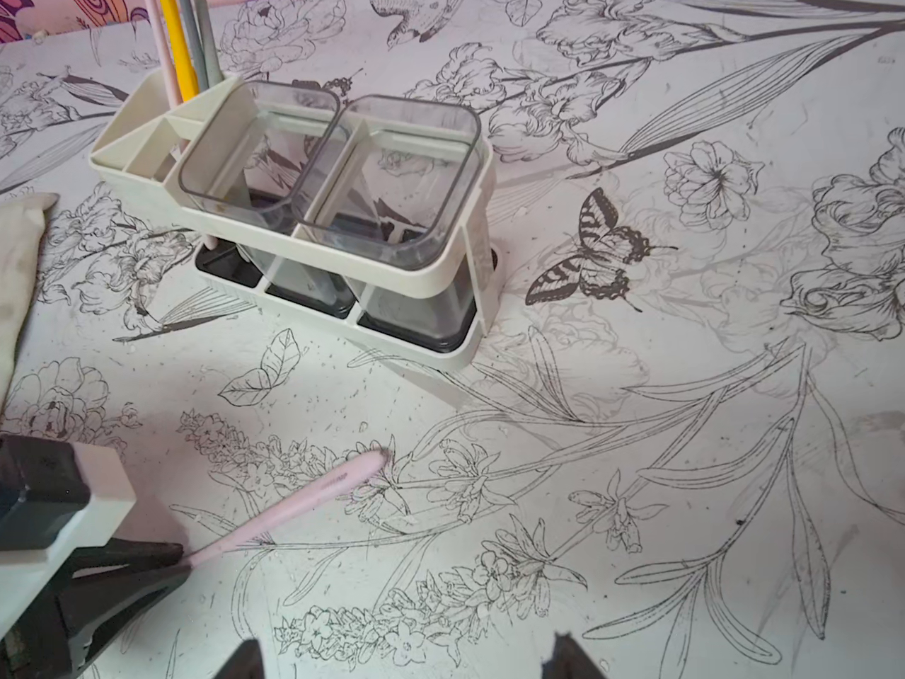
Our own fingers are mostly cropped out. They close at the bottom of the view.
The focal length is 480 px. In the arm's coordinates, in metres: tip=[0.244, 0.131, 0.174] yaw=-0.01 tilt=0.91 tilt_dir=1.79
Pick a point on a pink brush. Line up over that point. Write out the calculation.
Pink brush: at (361, 467)
Where the gripper would land: (495, 641)
Offset right in the picture ≈ -0.074 m
Offset up in the picture ≈ 0.087 m
Picture right, in the arm's axes = (cos(yaw), sin(yaw)) = (cos(-0.01), sin(-0.01)) = (1.000, -0.010)
Picture up, in the arm's axes = (-sin(yaw), cos(yaw)) = (0.010, 1.000)
Move = offset right × picture right + offset up × picture up = -0.074 × (1.000, -0.010) + 0.087 × (0.010, 1.000) = (-0.073, 0.088) m
New position = tip + move = (0.244, 0.131) + (-0.073, 0.088) = (0.171, 0.219) m
Distance to move = √((-0.073)² + 0.088²) = 0.114 m
Lined up before the move (within 0.02 m)? 0.114 ≥ 0.02, so no
